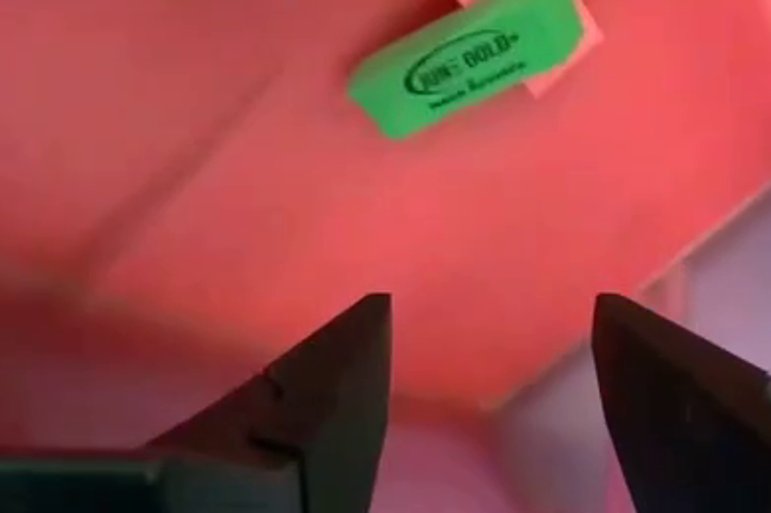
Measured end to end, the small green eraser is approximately 1.9 inches.
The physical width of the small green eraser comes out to 0.8 inches.
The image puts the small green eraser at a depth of 5.1 inches.
